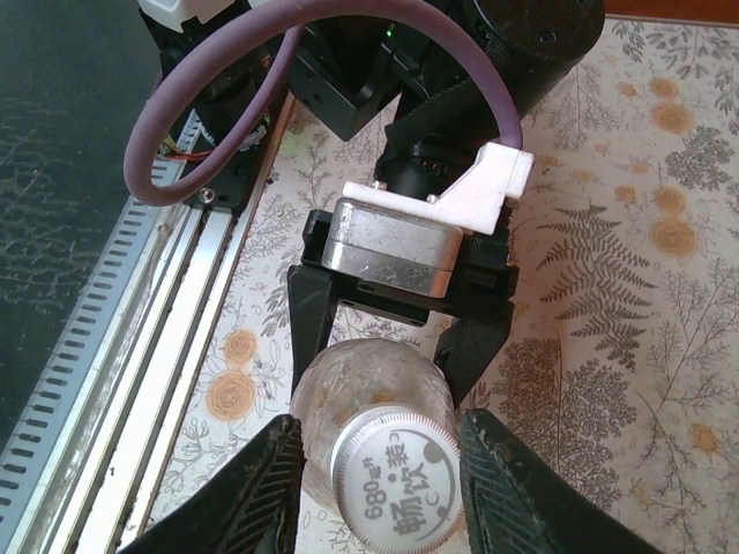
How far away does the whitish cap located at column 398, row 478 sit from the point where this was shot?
I'd say 3.7 in.

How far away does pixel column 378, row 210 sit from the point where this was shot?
I'd say 5.8 in.

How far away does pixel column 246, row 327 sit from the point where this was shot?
I'd say 15.1 in.

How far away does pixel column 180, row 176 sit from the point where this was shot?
I'd say 17.3 in.

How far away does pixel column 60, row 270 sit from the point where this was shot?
I'd say 16.1 in.

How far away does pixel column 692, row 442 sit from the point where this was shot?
I'd say 13.0 in.

